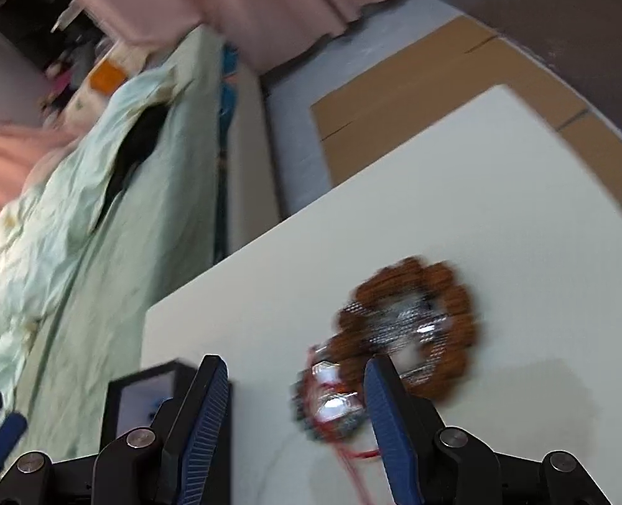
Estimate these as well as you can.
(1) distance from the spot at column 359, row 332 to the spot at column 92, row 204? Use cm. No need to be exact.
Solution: around 72 cm
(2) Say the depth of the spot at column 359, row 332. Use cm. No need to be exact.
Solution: around 22 cm
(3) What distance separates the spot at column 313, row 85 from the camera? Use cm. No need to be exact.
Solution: around 140 cm
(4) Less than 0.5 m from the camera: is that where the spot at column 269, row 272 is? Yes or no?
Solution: yes
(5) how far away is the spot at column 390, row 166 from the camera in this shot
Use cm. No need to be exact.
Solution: around 30 cm
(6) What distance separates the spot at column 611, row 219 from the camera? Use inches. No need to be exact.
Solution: around 7 in
